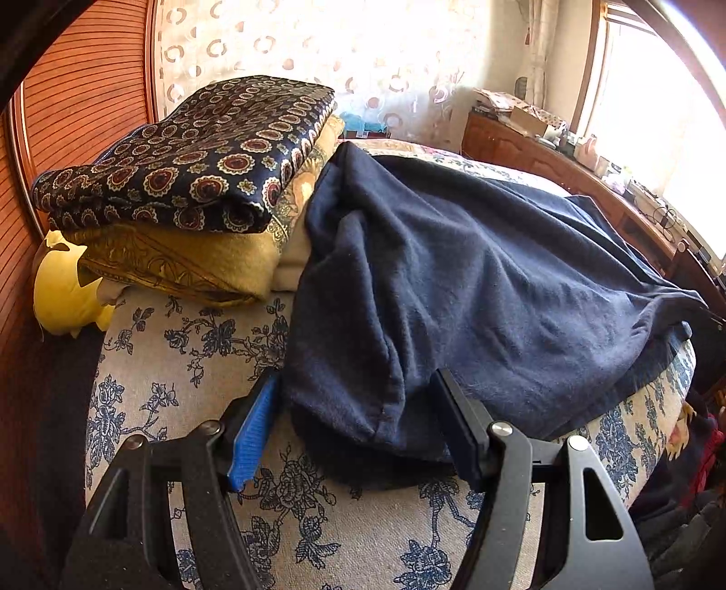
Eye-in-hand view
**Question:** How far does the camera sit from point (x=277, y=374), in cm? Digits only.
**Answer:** 11.0

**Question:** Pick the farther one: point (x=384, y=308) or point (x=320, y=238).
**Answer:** point (x=320, y=238)

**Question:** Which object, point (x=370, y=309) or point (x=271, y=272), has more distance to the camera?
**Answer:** point (x=271, y=272)

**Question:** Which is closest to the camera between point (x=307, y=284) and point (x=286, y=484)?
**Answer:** point (x=286, y=484)

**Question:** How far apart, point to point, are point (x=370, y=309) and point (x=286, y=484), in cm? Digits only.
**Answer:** 8.1

